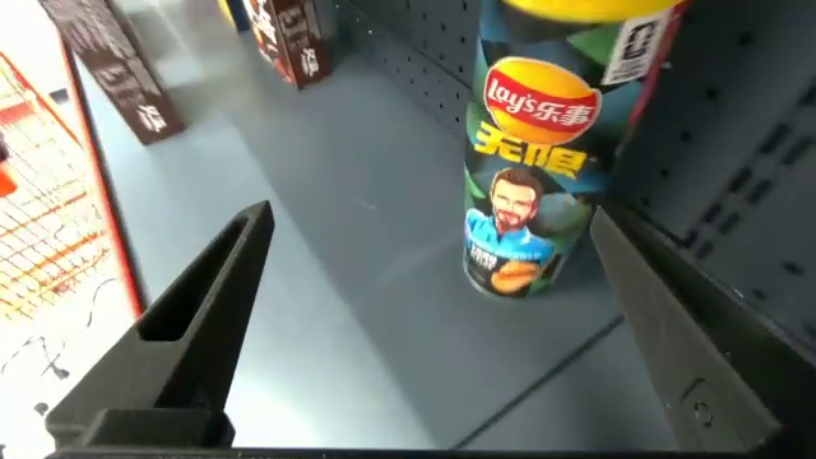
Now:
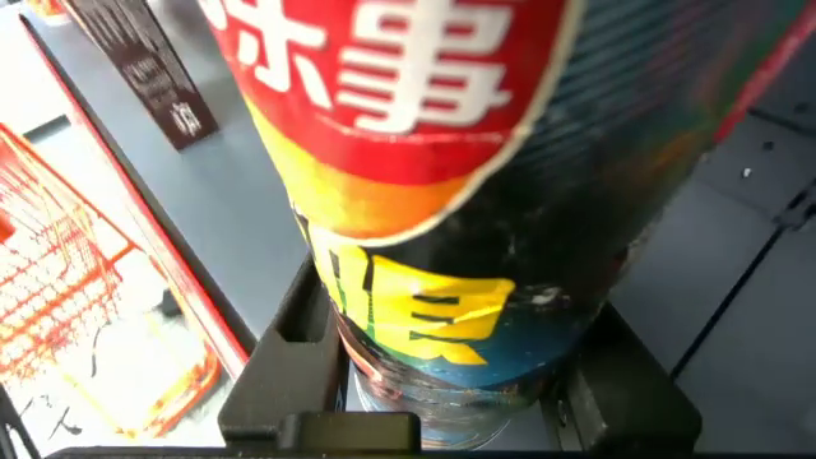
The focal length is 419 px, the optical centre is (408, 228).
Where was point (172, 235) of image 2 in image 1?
[125, 221]
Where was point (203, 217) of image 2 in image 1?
[156, 208]
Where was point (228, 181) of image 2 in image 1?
[187, 178]
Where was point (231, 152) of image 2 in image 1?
[195, 151]
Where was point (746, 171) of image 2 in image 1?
hidden
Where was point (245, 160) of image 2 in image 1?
[206, 160]
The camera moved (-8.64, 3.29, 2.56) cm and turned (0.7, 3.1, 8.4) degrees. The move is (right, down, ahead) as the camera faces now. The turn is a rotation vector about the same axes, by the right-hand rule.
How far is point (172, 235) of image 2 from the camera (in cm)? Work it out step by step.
In image 1: (125, 221)
Lens distortion: small
Without the rotation = (125, 221) rotated by (-0.7, -3.1, -8.4) degrees = (93, 271)
Parallax in x = 93 - 172 = -79 px
Pixels from centre = 93 - 408 = -315 px
Depth = (focal length · move right - pixels from centre · move ahead) / parallax = (419 · (-8.64) - (-315) · 2.56) / (-79) = (-3620.16 - (-806.4)) / (-79) = -2813.76 / (-79) = 35.6 cm
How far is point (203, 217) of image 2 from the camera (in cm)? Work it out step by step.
In image 1: (156, 208)
Lens distortion: small
Without the rotation = (156, 208) rotated by (-0.7, -3.1, -8.4) degrees = (124, 253)
Parallax in x = 124 - 203 = -79 px
Pixels from centre = 124 - 408 = -284 px
Depth = (focal length · move right - pixels from centre · move ahead) / parallax = (419 · (-8.64) - (-284) · 2.56) / (-79) = (-3620.16 - (-727.04)) / (-79) = -2893.12 / (-79) = 36.6 cm
